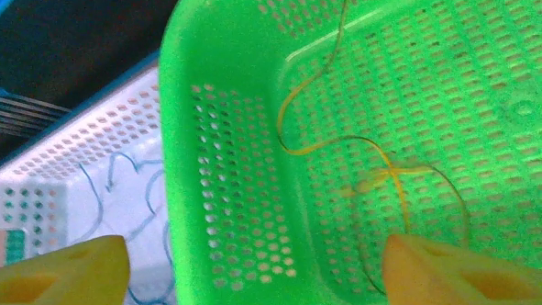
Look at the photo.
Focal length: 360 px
The green basket @ (433,77) is at a depth of 0.23 meters.
The Euclidean distance from the gripper fingertips to the white basket @ (43,197) is 0.43 meters.
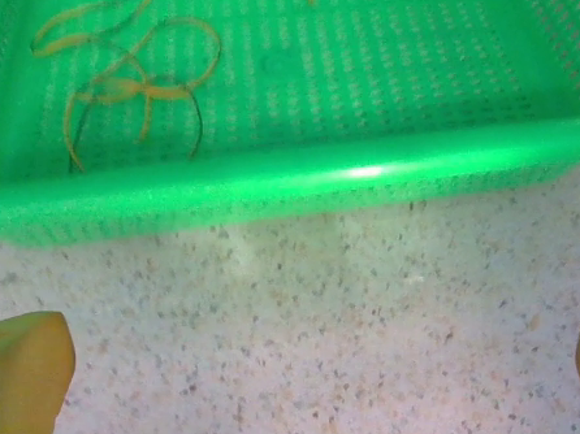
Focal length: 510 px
The green basket @ (516,24) is at a depth of 0.32 meters.
